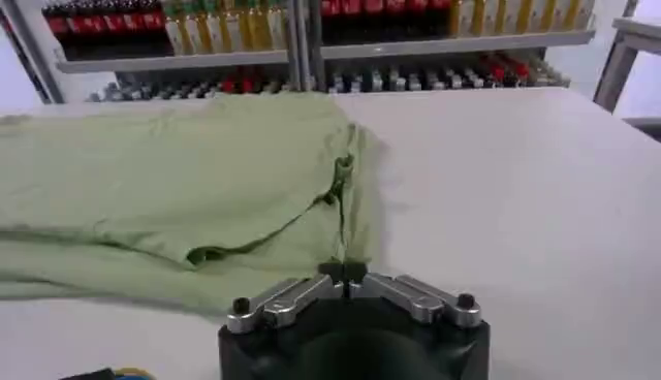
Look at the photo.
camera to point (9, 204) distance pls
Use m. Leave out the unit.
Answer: 0.322
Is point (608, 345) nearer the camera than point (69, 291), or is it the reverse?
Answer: point (608, 345)
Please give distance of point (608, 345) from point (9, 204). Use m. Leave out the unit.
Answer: 0.480
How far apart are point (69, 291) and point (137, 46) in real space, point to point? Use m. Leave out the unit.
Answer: 1.290
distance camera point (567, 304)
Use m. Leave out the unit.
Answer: 0.200
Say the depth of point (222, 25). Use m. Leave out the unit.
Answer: 1.165
